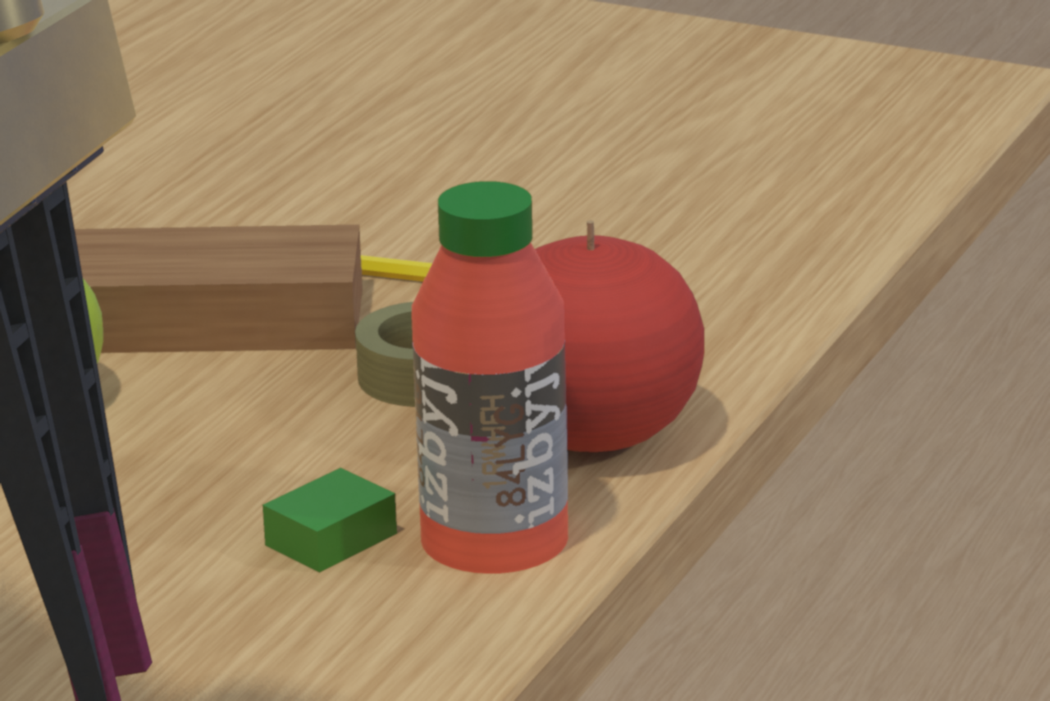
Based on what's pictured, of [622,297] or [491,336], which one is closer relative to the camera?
[491,336]

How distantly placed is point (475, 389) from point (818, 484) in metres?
1.921

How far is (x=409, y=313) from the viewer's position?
4.117 ft

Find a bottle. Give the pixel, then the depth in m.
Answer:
(490, 388), 1.091 m

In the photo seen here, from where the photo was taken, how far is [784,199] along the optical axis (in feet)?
4.542

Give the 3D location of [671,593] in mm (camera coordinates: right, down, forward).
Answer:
(120, 200, 2828)

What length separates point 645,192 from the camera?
139.4 cm

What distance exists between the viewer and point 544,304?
1.092m

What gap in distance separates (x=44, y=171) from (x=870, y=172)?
681mm

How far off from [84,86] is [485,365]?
0.296 metres

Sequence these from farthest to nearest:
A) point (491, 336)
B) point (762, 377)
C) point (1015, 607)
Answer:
point (1015, 607) → point (762, 377) → point (491, 336)

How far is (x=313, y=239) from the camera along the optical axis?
1293 mm

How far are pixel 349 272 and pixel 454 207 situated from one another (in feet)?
0.616

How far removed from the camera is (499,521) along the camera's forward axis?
43.77 inches

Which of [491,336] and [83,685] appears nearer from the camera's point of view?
[83,685]

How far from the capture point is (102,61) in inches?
32.73

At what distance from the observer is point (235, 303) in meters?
1.263

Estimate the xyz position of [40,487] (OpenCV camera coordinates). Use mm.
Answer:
(-110, 31, 780)
